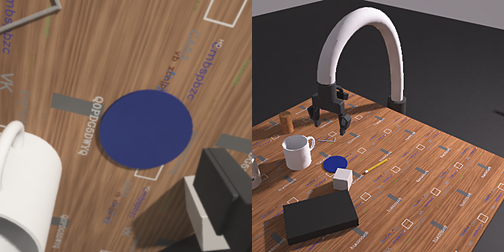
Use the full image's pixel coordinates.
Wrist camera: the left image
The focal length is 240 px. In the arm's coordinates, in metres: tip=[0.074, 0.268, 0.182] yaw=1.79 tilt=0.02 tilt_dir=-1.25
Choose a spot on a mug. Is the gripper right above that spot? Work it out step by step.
Mug: at (14, 202)
Spot straight below the gripper: (98, 80)
Gap right in the image: about -0.056 m
Gap up in the image: about -0.061 m
Image right, in the arm's axes = (cos(yaw), sin(yaw)) = (cos(1.79), sin(1.79)) = (-0.217, 0.976)
Image up, in the arm's axes = (-sin(yaw), cos(yaw)) = (-0.976, -0.217)
Move = gap right * image right + gap up * image up = -0.056 * (-0.217, 0.976) + (-0.061) * (-0.976, -0.217) = (0.072, -0.041) m
Goal = tip + move = (0.074, 0.268) + (0.072, -0.041) = (0.146, 0.227) m
Length of the move = sqrt(0.072^2 + (-0.041)^2) = 0.083 m
Lined up (within 0.02 m)? 0.083 >= 0.02, so no
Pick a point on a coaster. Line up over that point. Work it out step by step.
Coaster: at (145, 129)
Spot straight below the gripper: (98, 80)
Gap right in the image: about 0.045 m
Gap up in the image: about -0.045 m
Image right, in the arm's axes = (cos(yaw), sin(yaw)) = (cos(1.79), sin(1.79)) = (-0.217, 0.976)
Image up, in the arm's axes = (-sin(yaw), cos(yaw)) = (-0.976, -0.217)
Move = gap right * image right + gap up * image up = 0.045 * (-0.217, 0.976) + (-0.045) * (-0.976, -0.217) = (0.034, 0.054) m
Goal = tip + move = (0.074, 0.268) + (0.034, 0.054) = (0.108, 0.322) m
Length of the move = sqrt(0.034^2 + 0.054^2) = 0.064 m
Lined up before moving (within 0.02 m)? 0.064 >= 0.02, so no
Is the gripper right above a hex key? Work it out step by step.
Hex key: at (32, 16)
Spot straight below the gripper: (98, 80)
Gap right in the image: about -0.050 m
Gap up in the image: about 0.052 m
Image right, in the arm's axes = (cos(yaw), sin(yaw)) = (cos(1.79), sin(1.79)) = (-0.217, 0.976)
Image up, in the arm's axes = (-sin(yaw), cos(yaw)) = (-0.976, -0.217)
Move = gap right * image right + gap up * image up = -0.050 * (-0.217, 0.976) + 0.052 * (-0.976, -0.217) = (-0.040, -0.060) m
Goal = tip + move = (0.074, 0.268) + (-0.040, -0.060) = (0.034, 0.208) m
Length of the move = sqrt((-0.040)^2 + (-0.060)^2) = 0.072 m
Lined up (within 0.02 m)? 0.072 >= 0.02, so no
